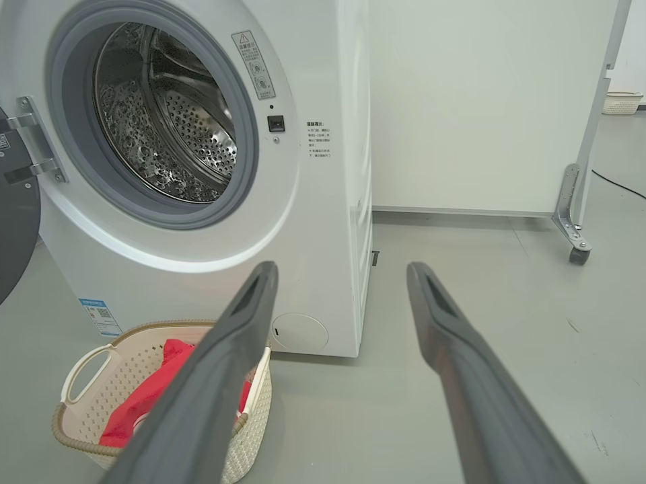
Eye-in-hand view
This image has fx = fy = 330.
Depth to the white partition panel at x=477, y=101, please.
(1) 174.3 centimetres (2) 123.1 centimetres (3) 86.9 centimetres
3
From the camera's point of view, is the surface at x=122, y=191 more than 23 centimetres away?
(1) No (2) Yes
2
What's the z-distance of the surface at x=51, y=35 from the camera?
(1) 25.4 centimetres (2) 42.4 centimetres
2
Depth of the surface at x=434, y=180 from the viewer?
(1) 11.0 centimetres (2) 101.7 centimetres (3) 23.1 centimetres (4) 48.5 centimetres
2
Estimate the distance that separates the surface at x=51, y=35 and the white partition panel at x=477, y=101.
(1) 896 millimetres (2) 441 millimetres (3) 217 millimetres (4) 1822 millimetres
1
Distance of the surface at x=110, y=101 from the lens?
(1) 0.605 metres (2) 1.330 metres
1
